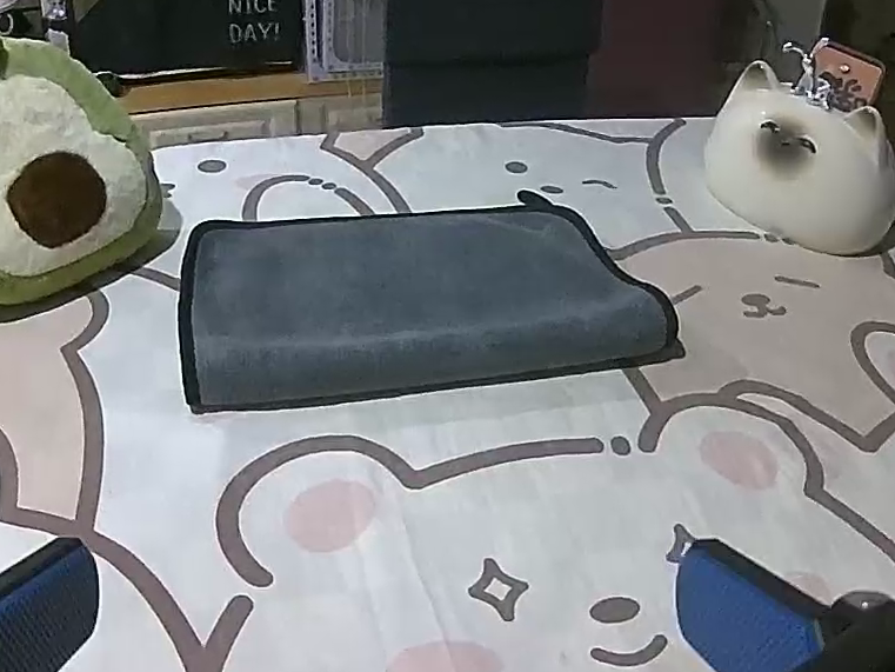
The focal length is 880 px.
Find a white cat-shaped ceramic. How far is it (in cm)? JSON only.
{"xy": [801, 173], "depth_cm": 62.1}
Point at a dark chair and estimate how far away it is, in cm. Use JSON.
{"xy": [489, 14], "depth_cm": 134.7}
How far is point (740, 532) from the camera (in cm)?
41.9
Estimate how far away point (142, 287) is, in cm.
58.5
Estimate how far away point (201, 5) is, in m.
2.12
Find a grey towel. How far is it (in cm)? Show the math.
Position in the image: (413, 303)
Edge pixels: (177, 322), (634, 278)
Size in pixels = √((634 - 177)² + (322 - 278)²) = 459 px
Actual size ≈ 30.0 cm
Distance from the camera = focal length × actual size / size in pixels = 880 × 30.0 / 459 = 57.5 cm
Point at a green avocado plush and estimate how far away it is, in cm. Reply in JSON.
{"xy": [12, 179], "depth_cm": 52.4}
